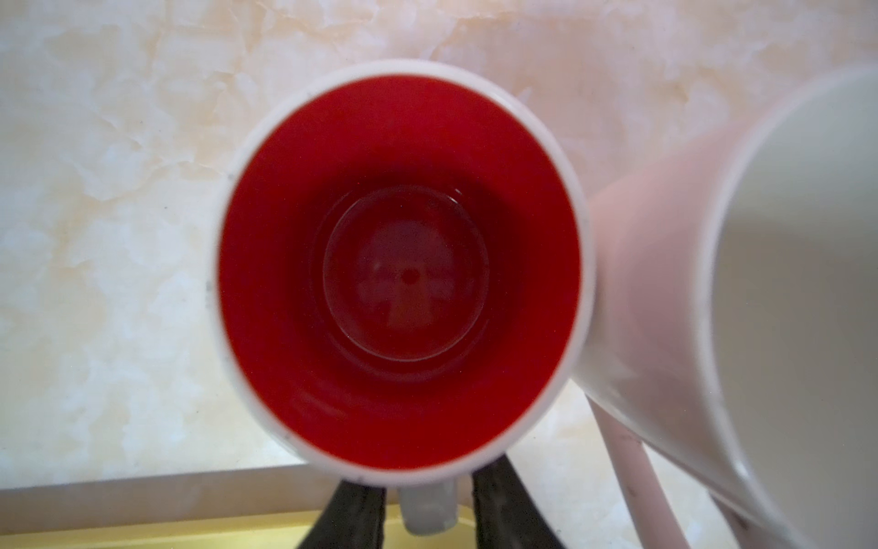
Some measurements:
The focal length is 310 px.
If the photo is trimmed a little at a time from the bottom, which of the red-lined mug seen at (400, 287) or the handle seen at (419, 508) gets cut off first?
the handle
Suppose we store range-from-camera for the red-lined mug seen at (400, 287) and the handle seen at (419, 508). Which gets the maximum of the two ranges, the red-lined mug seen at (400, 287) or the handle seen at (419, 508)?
the red-lined mug
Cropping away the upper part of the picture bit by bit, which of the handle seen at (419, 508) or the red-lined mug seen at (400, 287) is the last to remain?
the handle
